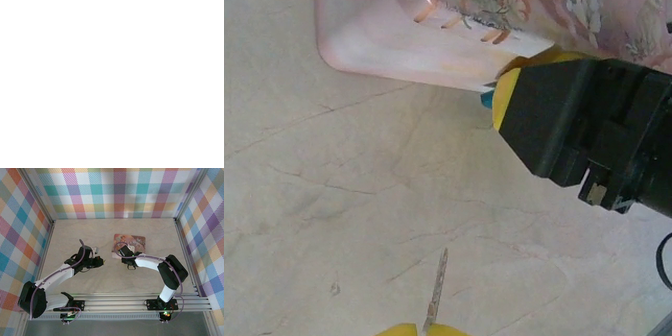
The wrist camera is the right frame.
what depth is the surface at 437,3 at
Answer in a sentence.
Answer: The surface at 437,3 has a depth from the camera of 15.5 cm.
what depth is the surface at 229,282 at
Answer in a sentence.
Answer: The surface at 229,282 has a depth from the camera of 17.1 cm.
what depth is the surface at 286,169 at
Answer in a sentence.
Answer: The surface at 286,169 has a depth from the camera of 19.5 cm.
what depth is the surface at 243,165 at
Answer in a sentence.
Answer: The surface at 243,165 has a depth from the camera of 18.1 cm.
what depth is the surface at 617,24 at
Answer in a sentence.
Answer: The surface at 617,24 has a depth from the camera of 25.3 cm.
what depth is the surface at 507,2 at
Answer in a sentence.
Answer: The surface at 507,2 has a depth from the camera of 18.2 cm.
